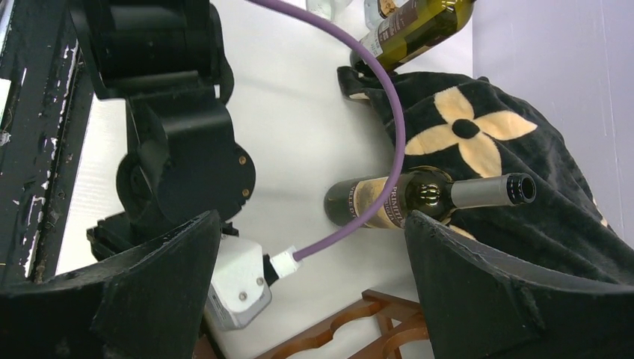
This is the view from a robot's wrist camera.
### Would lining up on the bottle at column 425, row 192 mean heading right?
Yes

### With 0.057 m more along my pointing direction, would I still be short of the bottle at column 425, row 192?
Yes

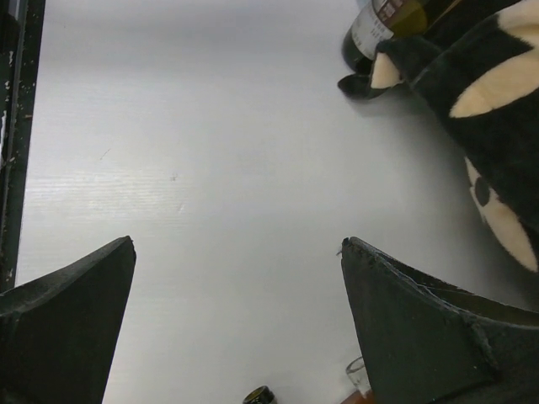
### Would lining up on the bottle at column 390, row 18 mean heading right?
Yes

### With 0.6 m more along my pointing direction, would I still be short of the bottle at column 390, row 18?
No

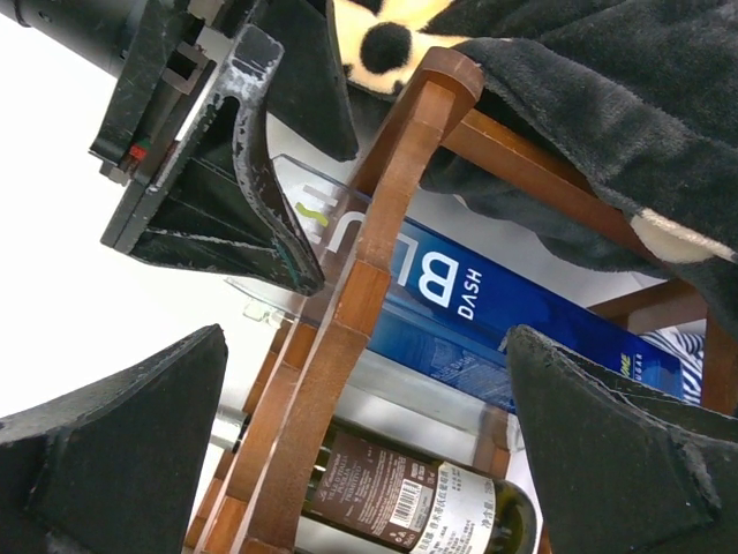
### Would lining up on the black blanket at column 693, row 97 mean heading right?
Yes

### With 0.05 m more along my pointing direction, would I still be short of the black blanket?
Yes

